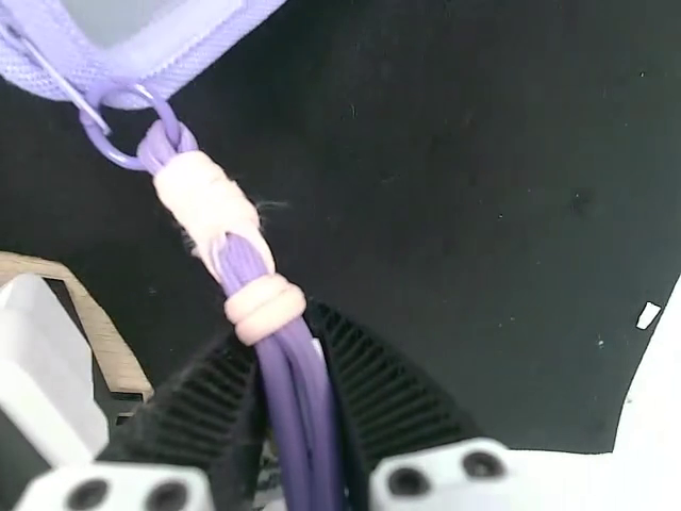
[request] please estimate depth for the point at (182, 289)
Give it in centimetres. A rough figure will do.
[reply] Its depth is about 23 cm.
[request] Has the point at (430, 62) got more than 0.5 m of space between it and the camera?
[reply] No
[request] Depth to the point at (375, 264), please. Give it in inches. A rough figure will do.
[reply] Approximately 10 in.
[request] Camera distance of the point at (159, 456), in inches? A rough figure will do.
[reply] That's 3 in.
